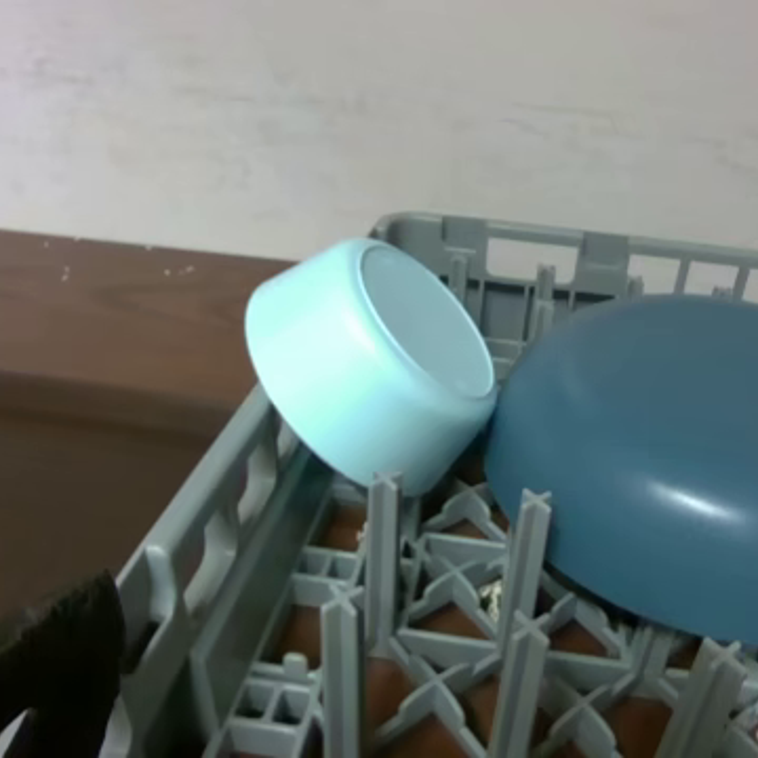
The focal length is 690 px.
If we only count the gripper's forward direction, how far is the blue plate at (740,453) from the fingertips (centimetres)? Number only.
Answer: 14
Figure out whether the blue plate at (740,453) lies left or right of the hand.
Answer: right
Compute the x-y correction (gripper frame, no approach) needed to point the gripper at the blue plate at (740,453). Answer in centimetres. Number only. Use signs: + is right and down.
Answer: [9, 5]
